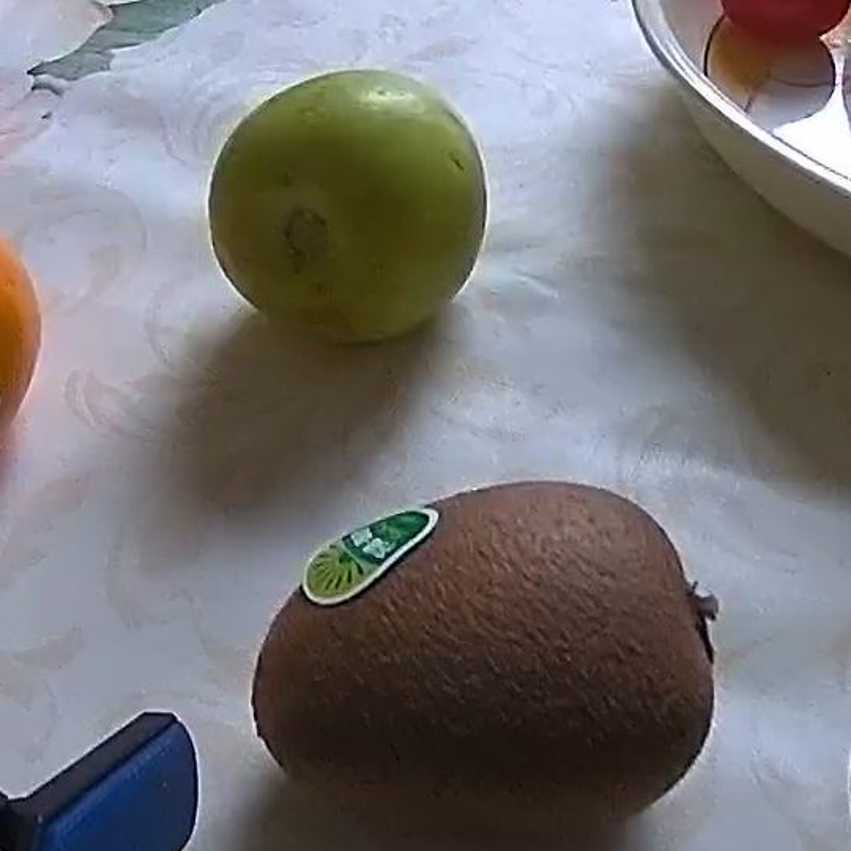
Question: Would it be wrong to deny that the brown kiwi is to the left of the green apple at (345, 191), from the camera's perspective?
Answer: no

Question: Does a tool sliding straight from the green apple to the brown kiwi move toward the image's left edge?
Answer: no

